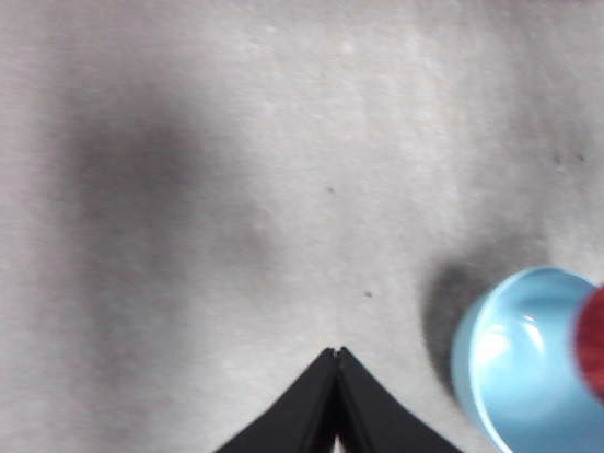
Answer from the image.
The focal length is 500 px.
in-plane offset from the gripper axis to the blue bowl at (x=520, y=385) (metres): right by 0.126, down by 0.125
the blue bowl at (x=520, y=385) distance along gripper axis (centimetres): 17.4
